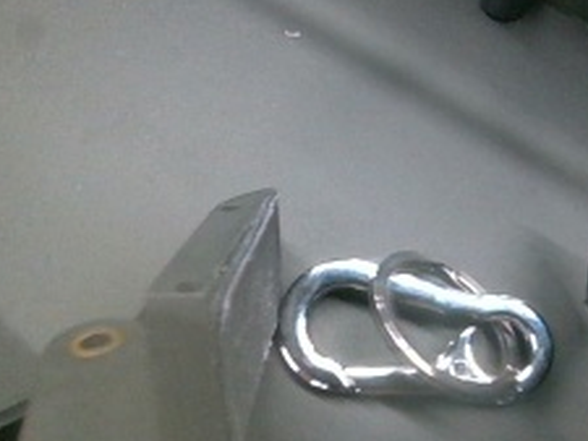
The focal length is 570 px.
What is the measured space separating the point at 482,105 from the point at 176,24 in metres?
0.074

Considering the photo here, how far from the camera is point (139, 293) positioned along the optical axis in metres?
0.114

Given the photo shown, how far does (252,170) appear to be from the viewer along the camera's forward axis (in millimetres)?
122

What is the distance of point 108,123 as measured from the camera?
0.129m

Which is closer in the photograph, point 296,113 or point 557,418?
point 557,418

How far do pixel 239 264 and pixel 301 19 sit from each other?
0.274ft

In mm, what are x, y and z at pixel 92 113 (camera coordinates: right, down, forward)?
(-43, -23, 130)

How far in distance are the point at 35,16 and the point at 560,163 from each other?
125 millimetres

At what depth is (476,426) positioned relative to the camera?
0.101 metres

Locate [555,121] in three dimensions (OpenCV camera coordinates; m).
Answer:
(0.060, -0.023, 0.122)

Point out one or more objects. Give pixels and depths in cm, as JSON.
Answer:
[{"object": "shiny metal carabiner clip", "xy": [416, 330], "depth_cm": 10.7}]

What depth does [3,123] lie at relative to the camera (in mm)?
130

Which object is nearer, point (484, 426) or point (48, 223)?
point (484, 426)

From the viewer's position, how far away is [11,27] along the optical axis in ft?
0.459

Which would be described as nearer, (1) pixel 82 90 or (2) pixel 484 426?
(2) pixel 484 426

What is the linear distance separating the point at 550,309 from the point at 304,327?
0.048 meters

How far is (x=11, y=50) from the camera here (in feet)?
0.451

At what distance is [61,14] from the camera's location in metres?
0.141
